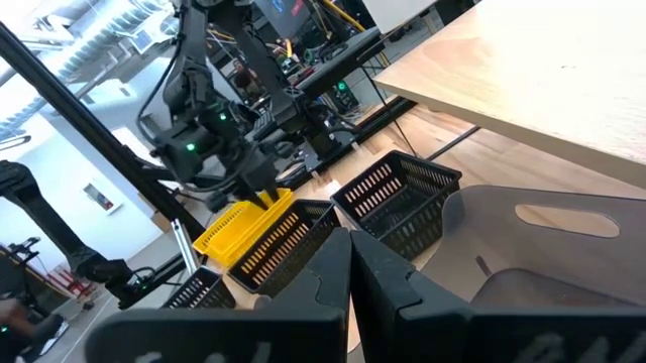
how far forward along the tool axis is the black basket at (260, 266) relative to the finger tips 12.2 in forward.
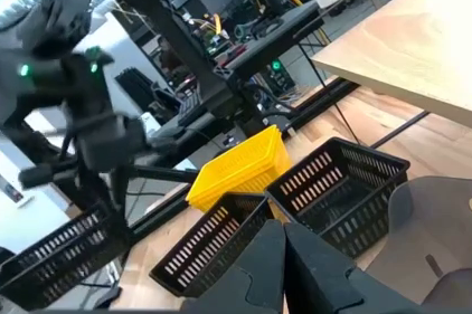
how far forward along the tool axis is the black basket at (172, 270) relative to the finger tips 11.7 in forward.
